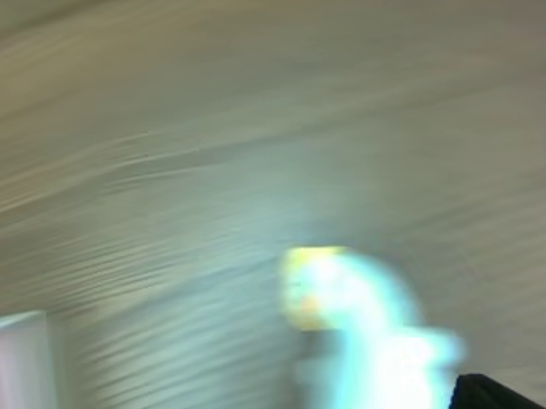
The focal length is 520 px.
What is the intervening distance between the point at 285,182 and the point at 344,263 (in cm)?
7.4

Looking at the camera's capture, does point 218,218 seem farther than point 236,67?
No

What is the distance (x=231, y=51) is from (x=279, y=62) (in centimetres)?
4.0

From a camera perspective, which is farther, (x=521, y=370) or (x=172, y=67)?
(x=172, y=67)

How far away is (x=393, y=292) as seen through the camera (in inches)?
14.78

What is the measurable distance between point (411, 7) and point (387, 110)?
3.47 inches

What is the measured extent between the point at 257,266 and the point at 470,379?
0.956 ft

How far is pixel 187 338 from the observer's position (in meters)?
0.370

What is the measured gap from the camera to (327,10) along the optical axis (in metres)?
0.426

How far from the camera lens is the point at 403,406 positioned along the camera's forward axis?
1.001 ft

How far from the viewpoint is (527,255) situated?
38.0cm

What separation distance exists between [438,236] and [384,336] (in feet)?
0.304

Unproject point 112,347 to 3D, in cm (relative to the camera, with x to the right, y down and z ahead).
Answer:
(-11.9, 10.7, 36.9)

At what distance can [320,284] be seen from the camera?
350 mm

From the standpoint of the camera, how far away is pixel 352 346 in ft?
1.095

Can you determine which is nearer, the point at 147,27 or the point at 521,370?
the point at 521,370

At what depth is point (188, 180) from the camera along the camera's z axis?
0.397 meters

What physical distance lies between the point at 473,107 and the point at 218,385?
0.900 feet

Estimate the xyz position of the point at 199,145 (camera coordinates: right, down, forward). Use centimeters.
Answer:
(-5.8, -4.6, 40.3)

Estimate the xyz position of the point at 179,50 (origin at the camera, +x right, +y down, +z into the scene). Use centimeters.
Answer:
(-7.8, -12.8, 42.2)

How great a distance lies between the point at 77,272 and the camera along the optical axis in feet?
1.254
